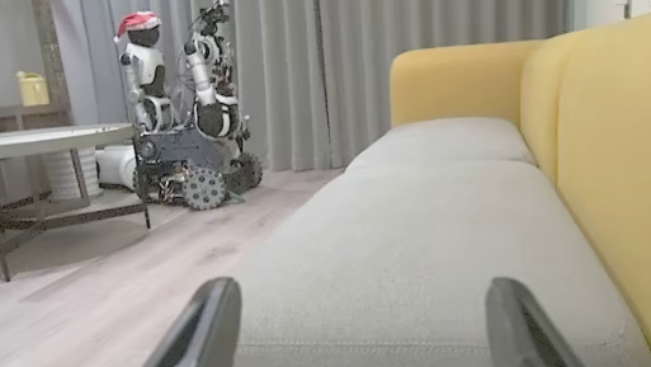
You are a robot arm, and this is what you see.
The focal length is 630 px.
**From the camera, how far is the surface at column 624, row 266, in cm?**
Around 78.5 cm.

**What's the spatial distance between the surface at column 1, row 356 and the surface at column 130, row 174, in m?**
Around 2.137 m.

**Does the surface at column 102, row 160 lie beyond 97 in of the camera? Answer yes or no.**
Yes.

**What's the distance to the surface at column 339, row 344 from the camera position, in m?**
Around 0.657 m.

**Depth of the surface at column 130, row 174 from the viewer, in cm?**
Around 358.2 cm.

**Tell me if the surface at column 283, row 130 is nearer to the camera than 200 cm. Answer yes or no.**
No.

